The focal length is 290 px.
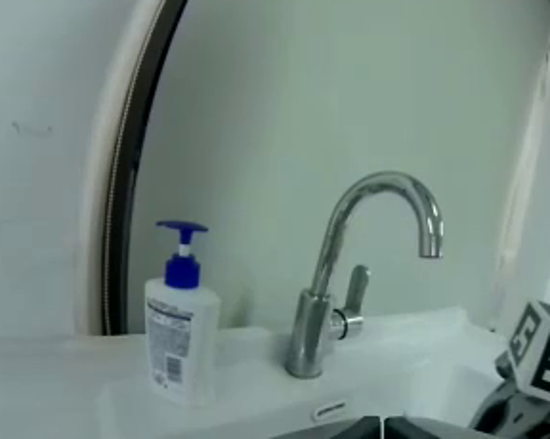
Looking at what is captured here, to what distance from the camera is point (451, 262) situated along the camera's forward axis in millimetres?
769

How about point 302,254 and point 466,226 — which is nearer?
point 302,254

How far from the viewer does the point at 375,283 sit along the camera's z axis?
0.64 meters

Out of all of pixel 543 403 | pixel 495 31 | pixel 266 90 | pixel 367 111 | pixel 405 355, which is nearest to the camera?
pixel 543 403

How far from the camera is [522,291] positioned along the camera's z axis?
99.4 centimetres

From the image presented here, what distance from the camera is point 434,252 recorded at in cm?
21.9

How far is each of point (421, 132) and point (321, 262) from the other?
1.693 feet

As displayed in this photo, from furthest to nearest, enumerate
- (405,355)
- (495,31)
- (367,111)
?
1. (495,31)
2. (367,111)
3. (405,355)

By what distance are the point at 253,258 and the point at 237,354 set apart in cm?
20.0

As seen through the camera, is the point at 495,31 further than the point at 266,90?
Yes

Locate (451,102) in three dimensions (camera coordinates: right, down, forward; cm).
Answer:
(46.1, -35.1, 69.4)

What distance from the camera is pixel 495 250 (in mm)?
899

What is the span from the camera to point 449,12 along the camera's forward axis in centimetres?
65.7

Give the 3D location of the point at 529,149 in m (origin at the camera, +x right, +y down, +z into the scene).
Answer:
(1.087, -0.376, 0.967)

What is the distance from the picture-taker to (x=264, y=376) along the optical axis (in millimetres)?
321

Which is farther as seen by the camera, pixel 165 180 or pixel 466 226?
pixel 466 226

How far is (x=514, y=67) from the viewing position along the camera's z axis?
2.761 feet

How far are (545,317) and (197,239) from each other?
0.47m

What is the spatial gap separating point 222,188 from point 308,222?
0.559 ft

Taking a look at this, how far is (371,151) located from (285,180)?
0.21m

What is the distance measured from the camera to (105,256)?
1.393 feet

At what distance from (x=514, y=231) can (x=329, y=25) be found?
1.16 metres

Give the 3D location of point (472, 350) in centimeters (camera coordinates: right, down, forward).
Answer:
(40.9, 27.4, 47.0)
